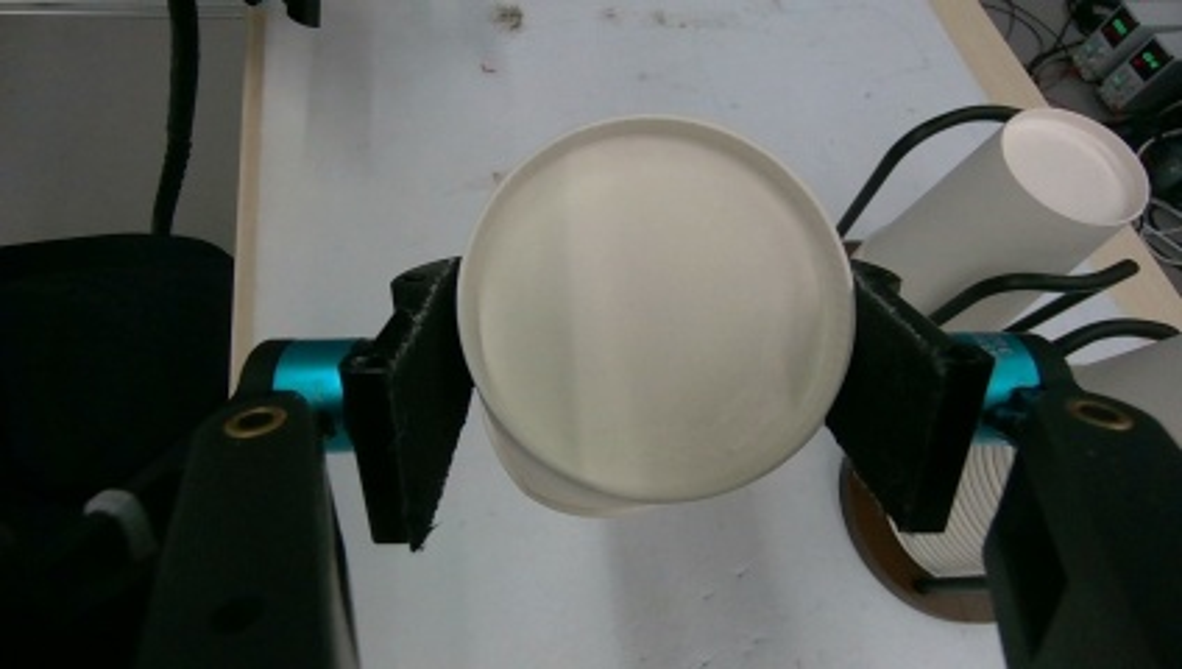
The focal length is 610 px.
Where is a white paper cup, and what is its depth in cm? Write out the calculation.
Location: (659, 285)
Edge pixels: (468, 366), (842, 254)
Apparent size = sqrt((842 - 468)^2 + (366 - 254)^2) = 390 px
True size ≈ 6.2 cm
Distance from the camera = focal length * true size / apparent size = 610 * 6.2 / 390 = 9.7 cm
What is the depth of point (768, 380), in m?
0.096
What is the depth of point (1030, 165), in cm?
21.4
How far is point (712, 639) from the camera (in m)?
0.273
